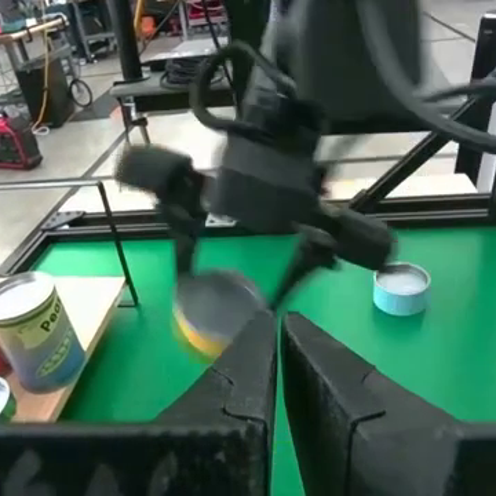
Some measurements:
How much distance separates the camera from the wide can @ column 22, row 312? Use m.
0.379 meters
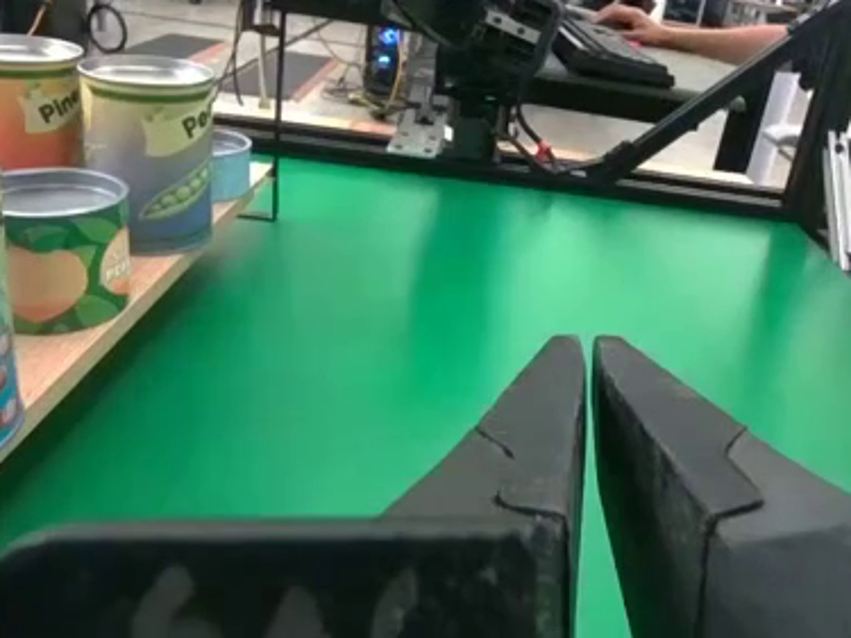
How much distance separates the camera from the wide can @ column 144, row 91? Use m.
0.373 meters
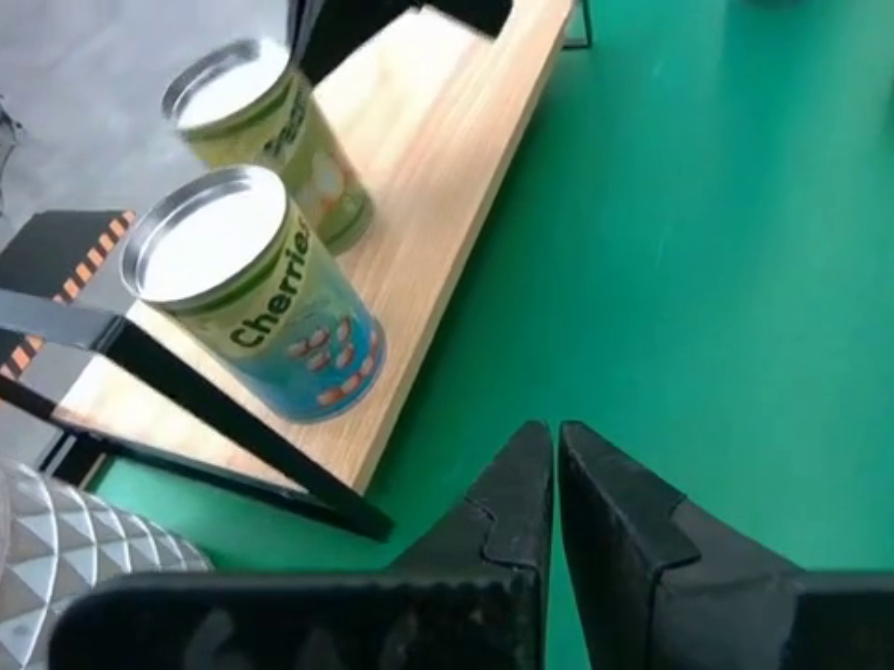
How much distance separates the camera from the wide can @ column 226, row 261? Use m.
0.210 meters
